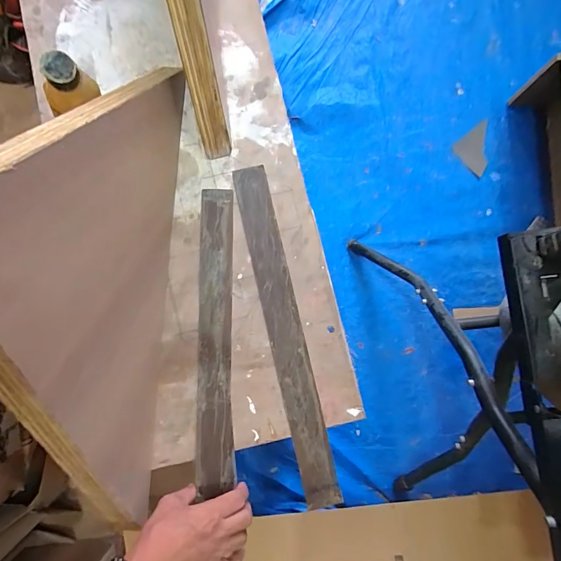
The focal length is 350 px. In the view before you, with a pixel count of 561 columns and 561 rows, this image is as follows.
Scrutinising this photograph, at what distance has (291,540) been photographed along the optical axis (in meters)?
0.800

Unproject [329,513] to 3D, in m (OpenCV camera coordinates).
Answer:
(0.111, 0.528, 0.803)

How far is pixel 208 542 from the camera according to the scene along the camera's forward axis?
385mm

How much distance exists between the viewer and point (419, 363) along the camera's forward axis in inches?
40.50

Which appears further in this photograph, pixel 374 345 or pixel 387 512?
pixel 374 345

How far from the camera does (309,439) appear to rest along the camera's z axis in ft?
1.497

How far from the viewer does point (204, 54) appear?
0.419 metres

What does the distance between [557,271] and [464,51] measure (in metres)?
1.017

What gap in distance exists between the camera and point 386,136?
1.096 metres

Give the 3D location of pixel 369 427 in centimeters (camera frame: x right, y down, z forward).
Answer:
(25.6, 42.2, 101.7)

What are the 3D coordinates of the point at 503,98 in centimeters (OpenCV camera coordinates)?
(70.1, -57.4, 111.7)

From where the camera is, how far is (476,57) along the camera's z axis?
3.780ft

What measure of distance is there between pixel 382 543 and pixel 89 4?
114.2 cm

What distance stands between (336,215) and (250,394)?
0.737 m

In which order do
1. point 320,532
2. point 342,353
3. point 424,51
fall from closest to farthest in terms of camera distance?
1. point 342,353
2. point 320,532
3. point 424,51

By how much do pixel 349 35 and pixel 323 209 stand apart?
23.32 inches

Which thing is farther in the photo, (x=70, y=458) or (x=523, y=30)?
(x=523, y=30)

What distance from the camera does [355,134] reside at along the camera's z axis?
3.615 feet

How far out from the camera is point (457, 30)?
3.864 ft

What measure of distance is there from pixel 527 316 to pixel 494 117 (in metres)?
0.892

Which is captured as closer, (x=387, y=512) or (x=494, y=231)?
(x=387, y=512)

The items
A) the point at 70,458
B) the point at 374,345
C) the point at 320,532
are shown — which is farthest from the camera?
the point at 374,345

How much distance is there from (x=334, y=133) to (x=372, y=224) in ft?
1.013
